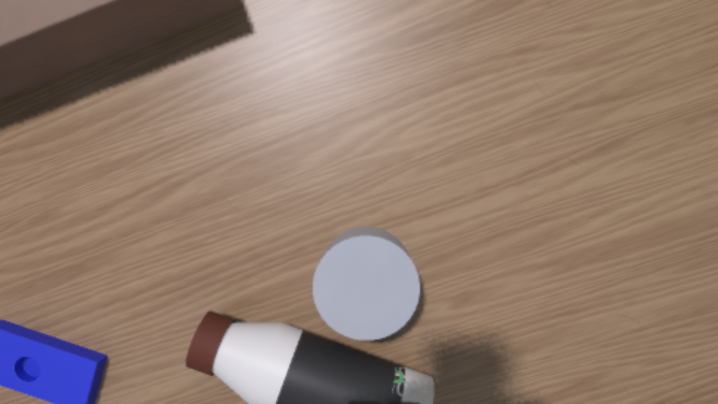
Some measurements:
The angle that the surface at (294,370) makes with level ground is 27 degrees.
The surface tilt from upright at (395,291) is 90 degrees.
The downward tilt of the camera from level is 87 degrees.
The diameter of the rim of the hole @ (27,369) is 0.014 metres.
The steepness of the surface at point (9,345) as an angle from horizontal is 0 degrees.
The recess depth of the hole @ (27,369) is 0.006 metres.
